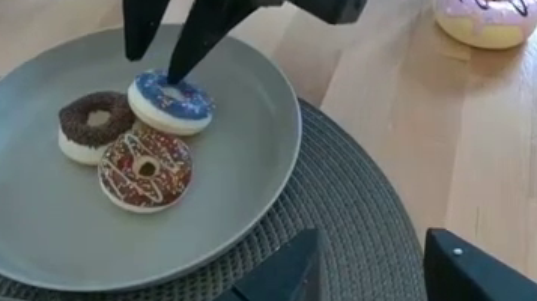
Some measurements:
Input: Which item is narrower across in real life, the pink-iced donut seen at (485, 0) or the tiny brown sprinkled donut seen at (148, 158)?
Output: The tiny brown sprinkled donut.
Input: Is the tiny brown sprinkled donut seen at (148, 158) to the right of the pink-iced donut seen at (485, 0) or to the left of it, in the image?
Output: Left.
